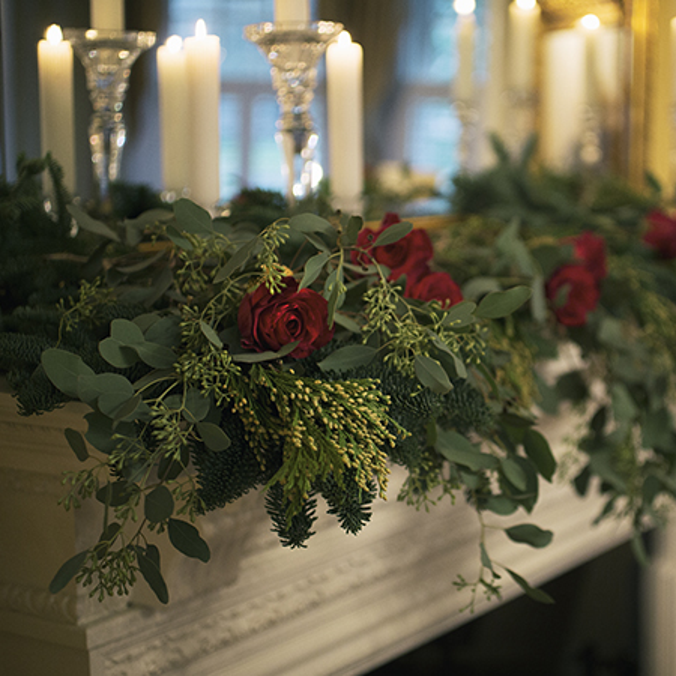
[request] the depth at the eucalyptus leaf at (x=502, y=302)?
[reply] 0.949 m
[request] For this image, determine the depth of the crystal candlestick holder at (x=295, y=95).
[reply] 1.263 m
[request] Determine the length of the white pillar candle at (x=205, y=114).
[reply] 0.182 m
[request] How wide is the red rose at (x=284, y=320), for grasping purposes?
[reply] 0.062 m
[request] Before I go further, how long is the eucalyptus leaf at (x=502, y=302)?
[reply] 0.047 m
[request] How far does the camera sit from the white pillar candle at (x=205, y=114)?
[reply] 1.220 m
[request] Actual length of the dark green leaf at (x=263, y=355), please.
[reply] 0.046 m
